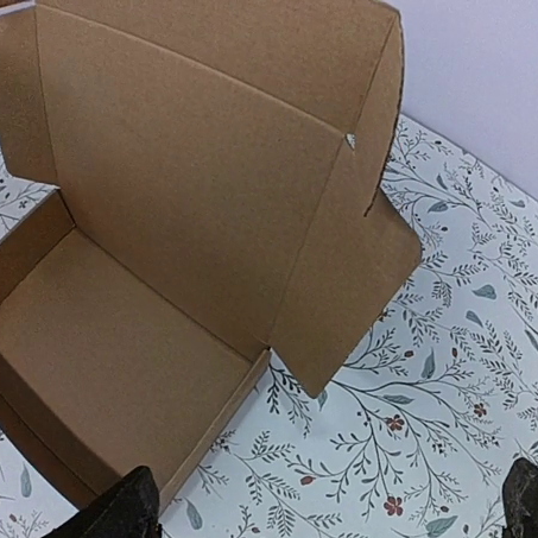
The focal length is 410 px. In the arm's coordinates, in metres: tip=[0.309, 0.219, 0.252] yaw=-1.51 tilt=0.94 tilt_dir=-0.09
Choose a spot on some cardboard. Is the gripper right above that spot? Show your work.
Cardboard: pixel (211, 137)
Spot straight below the gripper: (273, 484)
Error right in the picture ≈ -0.050 m
Error up in the picture ≈ 0.159 m
Picture right, in the arm's axes = (cos(yaw), sin(yaw)) = (cos(-1.51), sin(-1.51)) = (0.061, -0.998)
Picture up, in the arm's axes = (-sin(yaw), cos(yaw)) = (0.998, 0.061)
Move = error right × picture right + error up × picture up = -0.050 × (0.061, -0.998) + 0.159 × (0.998, 0.061) = (0.156, 0.060) m
New position = tip + move = (0.309, 0.219) + (0.156, 0.060) = (0.465, 0.279) m
Distance to move = √(0.156² + 0.060²) = 0.167 m
Lined up (within 0.02 m)? 0.167 ≥ 0.02, so no
